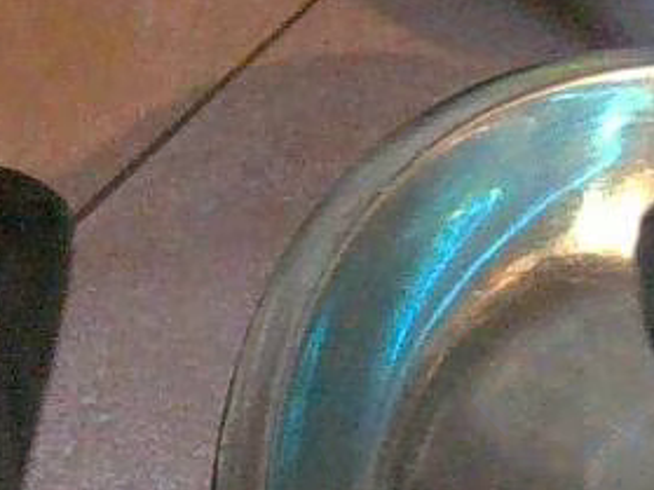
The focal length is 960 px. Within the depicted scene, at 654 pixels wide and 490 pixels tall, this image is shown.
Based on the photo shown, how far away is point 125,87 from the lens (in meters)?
0.174

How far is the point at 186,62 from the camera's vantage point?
183 mm

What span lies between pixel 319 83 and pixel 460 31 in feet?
0.130

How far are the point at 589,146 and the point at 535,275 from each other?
2.1cm

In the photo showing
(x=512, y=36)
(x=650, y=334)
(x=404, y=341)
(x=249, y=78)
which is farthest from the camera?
(x=512, y=36)

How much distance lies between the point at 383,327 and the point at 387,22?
0.341ft

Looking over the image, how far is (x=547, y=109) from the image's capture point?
0.135 metres

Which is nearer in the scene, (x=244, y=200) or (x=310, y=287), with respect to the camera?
(x=310, y=287)

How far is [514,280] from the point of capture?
5.70 inches

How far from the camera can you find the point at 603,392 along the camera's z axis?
141 mm

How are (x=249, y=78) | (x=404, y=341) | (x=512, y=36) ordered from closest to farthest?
(x=404, y=341), (x=249, y=78), (x=512, y=36)

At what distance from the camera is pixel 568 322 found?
0.145 metres

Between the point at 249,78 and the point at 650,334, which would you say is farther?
the point at 249,78

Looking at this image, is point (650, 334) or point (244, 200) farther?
point (244, 200)

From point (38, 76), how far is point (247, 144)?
0.133ft

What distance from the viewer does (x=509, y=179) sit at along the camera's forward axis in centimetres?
13.6

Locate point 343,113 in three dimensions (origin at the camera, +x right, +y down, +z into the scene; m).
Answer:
(0.003, -0.026, 0.183)

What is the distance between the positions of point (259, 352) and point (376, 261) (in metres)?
0.023

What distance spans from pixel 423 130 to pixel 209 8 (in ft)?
0.292

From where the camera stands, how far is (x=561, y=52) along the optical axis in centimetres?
20.6

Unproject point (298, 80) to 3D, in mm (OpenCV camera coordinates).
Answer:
(-6, -33, 186)

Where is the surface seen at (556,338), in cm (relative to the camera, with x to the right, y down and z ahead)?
(3.4, 1.4, 14.4)

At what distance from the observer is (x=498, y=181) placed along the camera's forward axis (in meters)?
0.135
